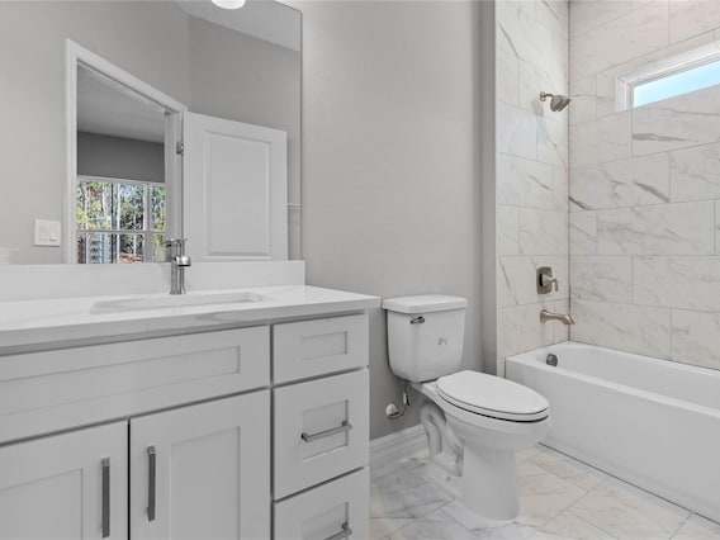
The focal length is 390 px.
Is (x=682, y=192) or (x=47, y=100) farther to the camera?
(x=682, y=192)

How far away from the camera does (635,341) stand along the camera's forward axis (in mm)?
2310

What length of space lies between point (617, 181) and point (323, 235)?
192 centimetres

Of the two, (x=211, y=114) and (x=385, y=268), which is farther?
(x=385, y=268)

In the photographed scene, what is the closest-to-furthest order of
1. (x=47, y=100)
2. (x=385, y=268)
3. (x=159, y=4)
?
1. (x=47, y=100)
2. (x=159, y=4)
3. (x=385, y=268)

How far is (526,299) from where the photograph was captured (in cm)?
235

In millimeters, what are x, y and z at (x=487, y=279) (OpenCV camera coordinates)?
(738, 55, 2232)

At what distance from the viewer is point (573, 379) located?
190 centimetres

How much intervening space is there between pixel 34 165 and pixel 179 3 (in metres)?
0.75

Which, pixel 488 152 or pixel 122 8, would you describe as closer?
pixel 122 8

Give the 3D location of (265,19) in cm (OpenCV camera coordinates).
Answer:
(-37, -99, 156)

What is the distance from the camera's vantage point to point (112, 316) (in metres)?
0.82

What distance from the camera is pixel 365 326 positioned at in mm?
1156

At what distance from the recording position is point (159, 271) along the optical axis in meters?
1.37

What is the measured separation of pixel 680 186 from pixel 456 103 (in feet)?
4.31

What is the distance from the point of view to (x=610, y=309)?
243cm

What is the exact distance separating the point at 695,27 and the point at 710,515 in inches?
94.1

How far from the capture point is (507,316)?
7.35 ft

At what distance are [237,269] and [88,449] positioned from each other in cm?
81

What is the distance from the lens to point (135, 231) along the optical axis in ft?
4.37

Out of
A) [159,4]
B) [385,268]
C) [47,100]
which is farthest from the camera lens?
[385,268]

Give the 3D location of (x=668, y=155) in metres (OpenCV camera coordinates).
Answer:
(1.73, -0.64, 2.13)

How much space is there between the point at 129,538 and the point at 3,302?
73 centimetres
